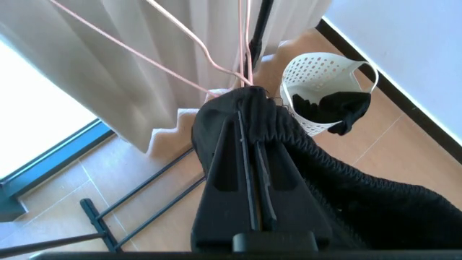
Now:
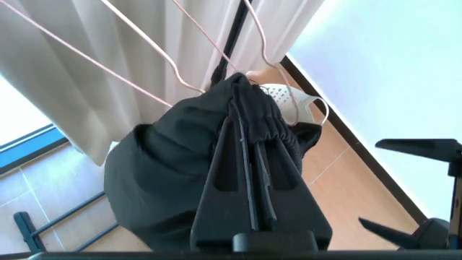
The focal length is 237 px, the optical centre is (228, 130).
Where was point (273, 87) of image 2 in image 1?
[311, 56]
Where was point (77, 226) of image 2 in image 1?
[133, 210]
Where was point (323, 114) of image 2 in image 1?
[371, 80]
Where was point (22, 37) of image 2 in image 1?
[58, 38]
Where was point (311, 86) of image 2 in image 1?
[354, 49]
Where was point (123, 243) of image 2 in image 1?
[174, 224]
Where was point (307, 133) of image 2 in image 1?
[355, 103]
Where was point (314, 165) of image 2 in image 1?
[363, 137]
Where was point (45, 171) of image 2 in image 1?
[99, 161]
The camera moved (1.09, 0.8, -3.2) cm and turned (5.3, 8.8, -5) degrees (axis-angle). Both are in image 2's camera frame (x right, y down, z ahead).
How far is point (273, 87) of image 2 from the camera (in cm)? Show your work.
Match in image 1: (311, 56)
Lens distortion: small
Corrected for the turn = (311, 56) rotated by (-5.3, -8.8, 5) degrees = (275, 87)
Disparity in x = 275 - 273 = 2 px, too small to triangulate
Depth ~ 130.5 cm
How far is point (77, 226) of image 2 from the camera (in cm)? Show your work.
Match in image 1: (133, 210)
Lens distortion: small
Corrected for the turn = (133, 210) rotated by (-5.3, -8.8, 5) degrees = (74, 232)
Disparity in y = 232 - 226 = 6 px, too small to triangulate
Depth ~ 108.6 cm
